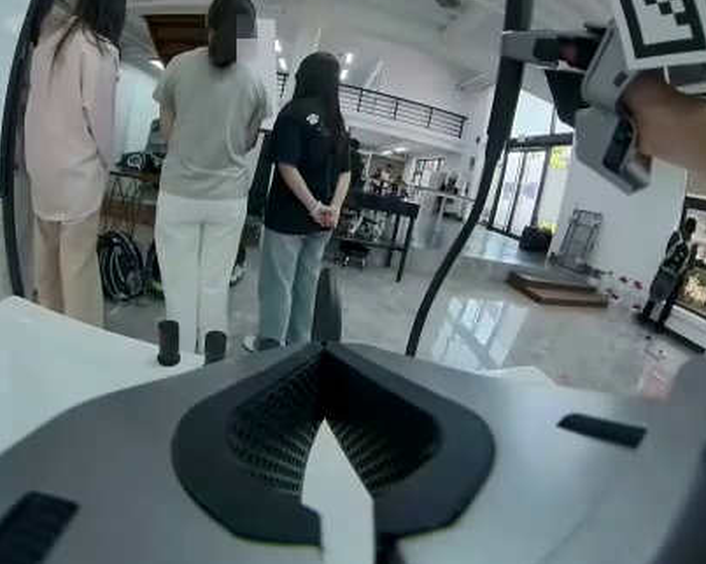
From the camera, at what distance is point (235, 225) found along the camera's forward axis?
93.4 centimetres

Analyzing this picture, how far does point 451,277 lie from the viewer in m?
3.298

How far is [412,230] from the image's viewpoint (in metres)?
2.594

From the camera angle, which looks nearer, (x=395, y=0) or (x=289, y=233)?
(x=289, y=233)

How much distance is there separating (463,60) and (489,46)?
0.414 m

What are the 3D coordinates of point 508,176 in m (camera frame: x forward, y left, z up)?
(4.731, -3.219, 1.985)

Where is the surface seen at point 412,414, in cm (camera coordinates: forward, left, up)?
(7.4, -1.7, -3.8)

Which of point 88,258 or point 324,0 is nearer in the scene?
point 88,258

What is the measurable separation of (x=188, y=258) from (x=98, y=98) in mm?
651

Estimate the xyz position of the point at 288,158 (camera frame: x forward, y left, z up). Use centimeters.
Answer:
(88.6, 23.8, 45.5)

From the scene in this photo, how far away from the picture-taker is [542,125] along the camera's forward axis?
4.013 meters

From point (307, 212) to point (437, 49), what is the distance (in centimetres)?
276.6

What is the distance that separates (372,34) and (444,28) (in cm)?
84.3

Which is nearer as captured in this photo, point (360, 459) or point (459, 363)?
point (360, 459)

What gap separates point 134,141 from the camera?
10.686 ft

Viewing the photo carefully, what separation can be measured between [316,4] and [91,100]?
106.34 inches

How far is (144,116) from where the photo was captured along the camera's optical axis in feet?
10.368

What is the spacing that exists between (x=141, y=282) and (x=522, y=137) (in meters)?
6.172

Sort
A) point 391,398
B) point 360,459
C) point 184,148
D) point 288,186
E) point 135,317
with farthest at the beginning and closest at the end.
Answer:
point 135,317 > point 288,186 > point 184,148 > point 360,459 > point 391,398

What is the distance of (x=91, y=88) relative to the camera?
42.8cm

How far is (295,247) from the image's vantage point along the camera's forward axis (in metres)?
1.101

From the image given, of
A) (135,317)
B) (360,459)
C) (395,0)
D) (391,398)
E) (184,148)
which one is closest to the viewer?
(391,398)

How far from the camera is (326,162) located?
0.970m
